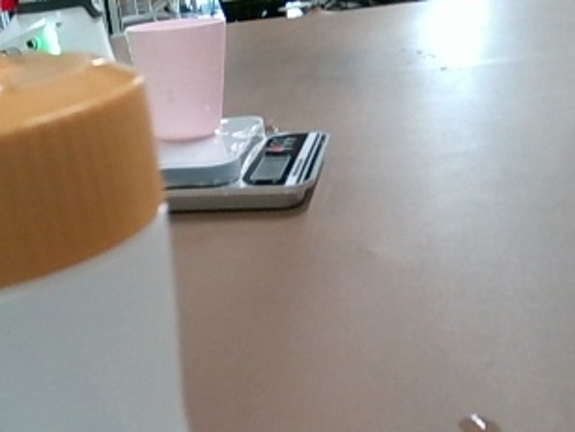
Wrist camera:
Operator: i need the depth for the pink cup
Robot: 0.541 metres.
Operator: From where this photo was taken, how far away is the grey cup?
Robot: Not in view.
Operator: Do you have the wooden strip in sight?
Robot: No.
